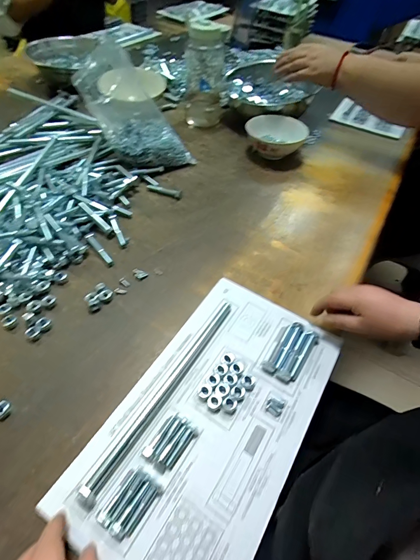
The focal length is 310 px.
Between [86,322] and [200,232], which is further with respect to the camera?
[200,232]

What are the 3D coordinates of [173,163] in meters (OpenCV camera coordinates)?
(-0.078, -0.251, 0.660)

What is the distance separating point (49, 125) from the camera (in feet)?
2.311

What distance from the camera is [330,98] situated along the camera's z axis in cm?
76.4

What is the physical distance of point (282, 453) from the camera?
323 millimetres

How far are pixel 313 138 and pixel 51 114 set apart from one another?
64.6 cm

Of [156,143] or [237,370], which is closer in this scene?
[237,370]

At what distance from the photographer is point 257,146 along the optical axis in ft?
2.197

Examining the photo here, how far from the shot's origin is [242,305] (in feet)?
1.430

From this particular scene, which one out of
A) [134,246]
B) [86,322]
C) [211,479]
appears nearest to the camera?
[211,479]

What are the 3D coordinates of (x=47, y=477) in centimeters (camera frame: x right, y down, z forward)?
(-16.1, 19.6, 30.4)

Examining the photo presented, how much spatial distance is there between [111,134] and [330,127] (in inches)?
23.00

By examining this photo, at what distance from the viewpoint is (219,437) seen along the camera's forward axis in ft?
1.078

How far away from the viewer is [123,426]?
1.086 ft

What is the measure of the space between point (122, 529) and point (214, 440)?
0.363 ft

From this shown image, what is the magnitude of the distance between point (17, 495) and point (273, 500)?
0.245 meters

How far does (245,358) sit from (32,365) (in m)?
0.262

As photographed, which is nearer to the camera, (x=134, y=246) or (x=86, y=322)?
(x=86, y=322)

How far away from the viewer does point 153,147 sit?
61.2 centimetres

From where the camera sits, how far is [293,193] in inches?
24.77

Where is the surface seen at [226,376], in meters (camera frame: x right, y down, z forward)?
(0.020, 0.114, 0.363)

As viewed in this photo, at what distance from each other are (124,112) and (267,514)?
72.3 cm

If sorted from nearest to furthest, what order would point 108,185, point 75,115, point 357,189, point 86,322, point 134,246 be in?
point 86,322, point 134,246, point 108,185, point 357,189, point 75,115
